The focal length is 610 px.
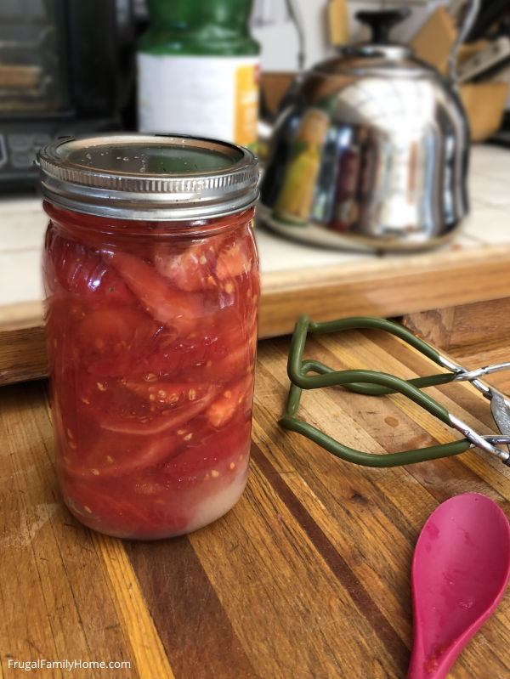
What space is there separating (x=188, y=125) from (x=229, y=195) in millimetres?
557

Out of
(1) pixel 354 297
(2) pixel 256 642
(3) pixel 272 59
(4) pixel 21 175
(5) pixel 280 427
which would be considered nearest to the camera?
(2) pixel 256 642

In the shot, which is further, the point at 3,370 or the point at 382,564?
the point at 3,370

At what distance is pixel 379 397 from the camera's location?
563 millimetres

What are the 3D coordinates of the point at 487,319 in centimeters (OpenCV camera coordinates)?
(29, -3, 76)

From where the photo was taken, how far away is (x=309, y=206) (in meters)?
0.77

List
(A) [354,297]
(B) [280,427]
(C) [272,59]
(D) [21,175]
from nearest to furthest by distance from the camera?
(B) [280,427], (A) [354,297], (D) [21,175], (C) [272,59]

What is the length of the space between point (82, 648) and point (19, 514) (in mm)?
121

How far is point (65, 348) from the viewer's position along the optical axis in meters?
0.37

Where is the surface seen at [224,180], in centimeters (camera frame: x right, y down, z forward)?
(-2, -9, 33)

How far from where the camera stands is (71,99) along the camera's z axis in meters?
0.85

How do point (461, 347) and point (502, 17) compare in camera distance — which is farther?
point (502, 17)

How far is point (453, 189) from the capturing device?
0.79 m

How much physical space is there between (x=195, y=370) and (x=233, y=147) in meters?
0.15

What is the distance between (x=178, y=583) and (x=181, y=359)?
0.14 m

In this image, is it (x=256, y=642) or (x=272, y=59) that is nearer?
(x=256, y=642)

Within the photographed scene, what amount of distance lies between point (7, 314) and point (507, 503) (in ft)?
1.47

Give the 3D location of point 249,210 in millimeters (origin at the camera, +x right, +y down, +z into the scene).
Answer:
(-3, -77, 368)

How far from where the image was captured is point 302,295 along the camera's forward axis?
0.66 metres

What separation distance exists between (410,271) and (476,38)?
0.97 metres

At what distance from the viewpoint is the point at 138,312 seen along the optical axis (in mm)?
340

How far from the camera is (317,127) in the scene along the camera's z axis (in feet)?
2.48

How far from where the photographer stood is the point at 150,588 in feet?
1.20
